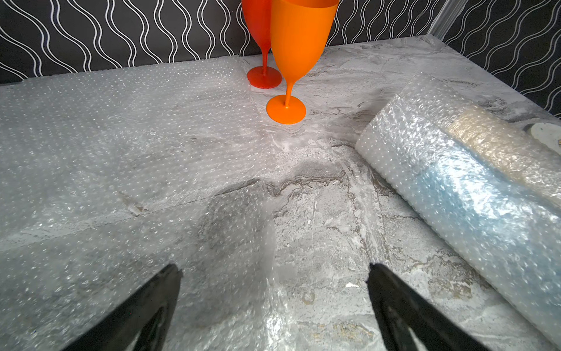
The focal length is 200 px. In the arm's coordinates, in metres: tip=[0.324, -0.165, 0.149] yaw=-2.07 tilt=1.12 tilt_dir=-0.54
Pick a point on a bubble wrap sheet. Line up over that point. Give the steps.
Bubble wrap sheet: at (497, 222)
Where the gripper would land: (265, 305)
Offset right in the picture: about 0.236 m
Offset up in the picture: about 0.064 m
Picture right, in the arm's axes = (cos(yaw), sin(yaw)) = (cos(-2.07), sin(-2.07)) = (-0.479, -0.878)
Picture up, in the arm's axes = (-sin(yaw), cos(yaw)) = (0.878, -0.479)
Move = offset right * picture right + offset up * picture up = 0.236 * (-0.479, -0.878) + 0.064 * (0.878, -0.479) = (-0.057, -0.238) m
Goal = tip + move = (0.324, -0.165) + (-0.057, -0.238) = (0.267, -0.403) m
Length of the move = sqrt((-0.057)^2 + (-0.238)^2) = 0.245 m
Lined up to begin with (within 0.02 m)? 0.245 >= 0.02, so no
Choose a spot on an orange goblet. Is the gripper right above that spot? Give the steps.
Orange goblet: at (301, 18)
Where the gripper would land: (265, 305)
Offset right in the picture: about 0.025 m
Offset up in the picture: about 0.248 m
Picture right, in the arm's axes = (cos(yaw), sin(yaw)) = (cos(-2.07), sin(-2.07)) = (-0.479, -0.878)
Picture up, in the arm's axes = (-sin(yaw), cos(yaw)) = (0.878, -0.479)
Move = offset right * picture right + offset up * picture up = 0.025 * (-0.479, -0.878) + 0.248 * (0.878, -0.479) = (0.206, -0.141) m
Goal = tip + move = (0.324, -0.165) + (0.206, -0.141) = (0.530, -0.306) m
Length of the move = sqrt(0.206^2 + (-0.141)^2) = 0.250 m
Lined up (within 0.02 m)? 0.250 >= 0.02, so no
